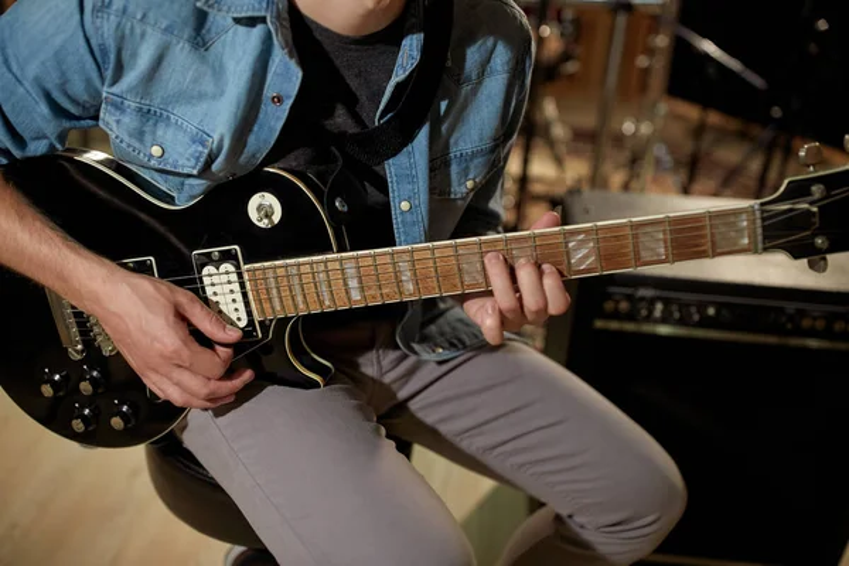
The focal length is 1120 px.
Operator: Actual length of the guitar neck at pixel 470,256, please. Roughly is fine. Tell me briefly.
Robot: Roughly 45 centimetres.
Operator: Range to the guitar neck at pixel 470,256? Roughly is fine. Tell me briefly.
Robot: Roughly 98 centimetres.
Operator: Would you say the guitar neck at pixel 470,256 is wider than 2 centimetres?
Robot: yep
